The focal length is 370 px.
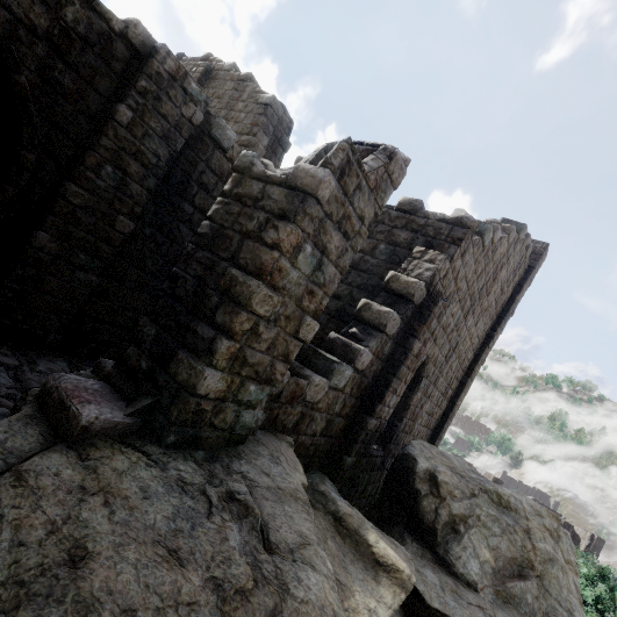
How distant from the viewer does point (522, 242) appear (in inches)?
553

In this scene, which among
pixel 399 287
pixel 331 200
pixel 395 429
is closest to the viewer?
pixel 331 200

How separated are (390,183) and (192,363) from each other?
3280 mm

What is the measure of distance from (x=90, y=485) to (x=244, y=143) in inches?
536

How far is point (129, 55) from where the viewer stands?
266 inches

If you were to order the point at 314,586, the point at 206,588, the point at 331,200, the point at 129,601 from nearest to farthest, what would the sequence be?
the point at 129,601 < the point at 206,588 < the point at 314,586 < the point at 331,200

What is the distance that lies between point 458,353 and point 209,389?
12.2 m

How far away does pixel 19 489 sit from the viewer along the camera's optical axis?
233cm

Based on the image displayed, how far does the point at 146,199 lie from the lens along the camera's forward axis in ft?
24.9

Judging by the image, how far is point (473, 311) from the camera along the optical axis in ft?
42.8

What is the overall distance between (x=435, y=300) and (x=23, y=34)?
8530 mm

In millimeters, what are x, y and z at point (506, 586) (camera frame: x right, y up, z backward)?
(3921, -5508, -7243)

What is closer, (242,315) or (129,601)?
(129,601)

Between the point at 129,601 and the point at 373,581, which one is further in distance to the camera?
the point at 373,581

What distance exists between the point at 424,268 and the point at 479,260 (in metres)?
3.36

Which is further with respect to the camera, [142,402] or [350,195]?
[350,195]

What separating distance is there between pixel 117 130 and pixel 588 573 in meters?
33.9

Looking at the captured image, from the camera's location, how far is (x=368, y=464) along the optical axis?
10695mm

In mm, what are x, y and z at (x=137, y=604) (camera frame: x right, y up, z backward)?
(-938, -1628, -1988)

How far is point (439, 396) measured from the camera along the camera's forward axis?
14403 millimetres

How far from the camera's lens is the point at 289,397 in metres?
5.65

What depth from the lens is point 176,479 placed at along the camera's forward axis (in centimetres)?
325

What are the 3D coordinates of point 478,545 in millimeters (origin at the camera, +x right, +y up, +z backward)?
(3452, -4819, -7444)
